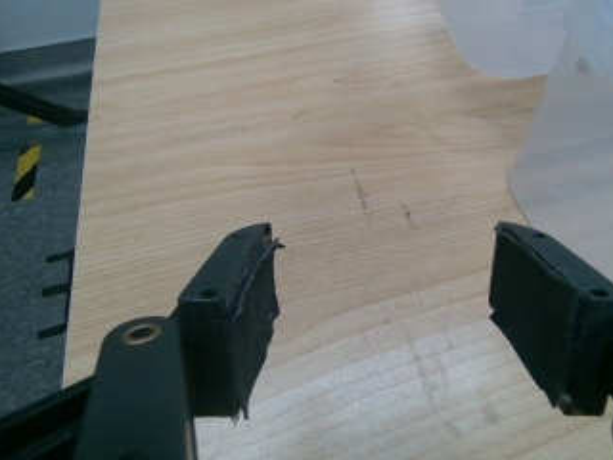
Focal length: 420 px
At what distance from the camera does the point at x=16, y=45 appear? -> The depth is 1.273 m.
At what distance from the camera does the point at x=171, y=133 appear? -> The depth is 0.266 m.
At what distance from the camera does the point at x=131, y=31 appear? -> The depth is 0.333 m.
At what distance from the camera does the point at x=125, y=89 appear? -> The depth is 0.294 m.
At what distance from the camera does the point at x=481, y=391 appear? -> The depth is 0.164 m.
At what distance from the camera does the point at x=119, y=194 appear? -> The depth is 0.242 m.
